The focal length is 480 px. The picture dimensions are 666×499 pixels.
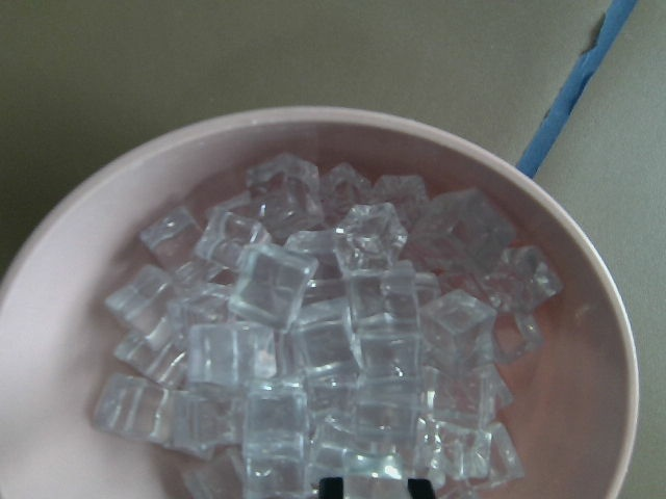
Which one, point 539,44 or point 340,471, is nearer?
point 340,471

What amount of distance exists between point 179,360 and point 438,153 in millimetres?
130

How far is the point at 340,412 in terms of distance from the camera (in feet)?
0.601

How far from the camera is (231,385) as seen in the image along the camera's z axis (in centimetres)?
17.0

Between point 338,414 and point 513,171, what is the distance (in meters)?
0.111

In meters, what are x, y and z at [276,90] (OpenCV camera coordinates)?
(-0.026, -0.070, 0.215)

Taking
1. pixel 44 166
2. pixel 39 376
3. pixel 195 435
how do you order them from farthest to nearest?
pixel 44 166 > pixel 195 435 > pixel 39 376

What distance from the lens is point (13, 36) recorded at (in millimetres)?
205

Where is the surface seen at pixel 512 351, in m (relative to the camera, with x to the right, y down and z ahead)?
(0.068, 0.040, 0.184)

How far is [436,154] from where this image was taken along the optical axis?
0.451 feet

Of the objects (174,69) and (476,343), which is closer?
(476,343)

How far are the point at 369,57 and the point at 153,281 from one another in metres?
0.133

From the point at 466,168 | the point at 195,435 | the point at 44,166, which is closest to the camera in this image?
the point at 466,168

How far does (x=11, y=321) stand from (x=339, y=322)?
10.1 centimetres

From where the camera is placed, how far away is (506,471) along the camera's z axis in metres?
0.193

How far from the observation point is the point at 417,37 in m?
0.212

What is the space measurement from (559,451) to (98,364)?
181 mm

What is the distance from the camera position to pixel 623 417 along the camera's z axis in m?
0.151

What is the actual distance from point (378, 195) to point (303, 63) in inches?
3.07

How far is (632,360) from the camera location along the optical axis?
0.144m

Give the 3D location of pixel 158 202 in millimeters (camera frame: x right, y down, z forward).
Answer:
(-63, -16, 172)

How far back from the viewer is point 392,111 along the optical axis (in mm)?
220

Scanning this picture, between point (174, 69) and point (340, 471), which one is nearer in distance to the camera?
point (340, 471)
